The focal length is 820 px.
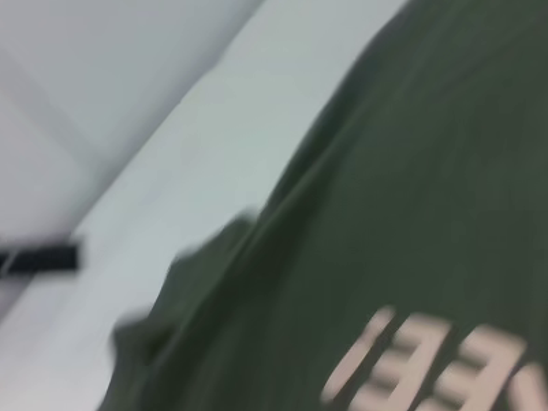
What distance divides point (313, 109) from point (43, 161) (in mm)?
319

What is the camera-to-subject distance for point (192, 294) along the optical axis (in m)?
0.58

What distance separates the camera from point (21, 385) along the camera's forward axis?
67.9cm

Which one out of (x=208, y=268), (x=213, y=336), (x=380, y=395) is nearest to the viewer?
(x=380, y=395)

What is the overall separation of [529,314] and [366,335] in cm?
9.0

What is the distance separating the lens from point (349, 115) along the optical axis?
602 mm

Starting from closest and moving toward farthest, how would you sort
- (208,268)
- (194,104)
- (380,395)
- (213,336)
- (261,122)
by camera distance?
(380,395) < (213,336) < (208,268) < (261,122) < (194,104)

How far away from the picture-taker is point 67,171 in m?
0.84

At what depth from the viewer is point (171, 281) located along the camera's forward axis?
61.4 centimetres

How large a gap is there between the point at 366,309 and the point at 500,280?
78 mm

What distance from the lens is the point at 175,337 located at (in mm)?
542

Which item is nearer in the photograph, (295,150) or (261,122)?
(295,150)

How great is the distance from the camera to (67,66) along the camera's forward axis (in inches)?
32.28

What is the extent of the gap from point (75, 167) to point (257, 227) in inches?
13.31

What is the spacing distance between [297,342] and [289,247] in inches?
3.18

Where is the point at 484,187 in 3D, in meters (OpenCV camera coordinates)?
(0.114, -0.010, 0.456)

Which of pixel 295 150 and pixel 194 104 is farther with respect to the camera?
pixel 194 104

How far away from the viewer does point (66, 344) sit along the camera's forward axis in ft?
2.19

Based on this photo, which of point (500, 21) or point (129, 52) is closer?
point (500, 21)

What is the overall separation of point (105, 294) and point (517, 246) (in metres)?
0.38

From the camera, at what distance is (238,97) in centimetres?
76.5

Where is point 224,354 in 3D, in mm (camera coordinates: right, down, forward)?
(-30, 90, 505)

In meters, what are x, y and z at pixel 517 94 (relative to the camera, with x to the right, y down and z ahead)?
(0.142, -0.065, 0.492)
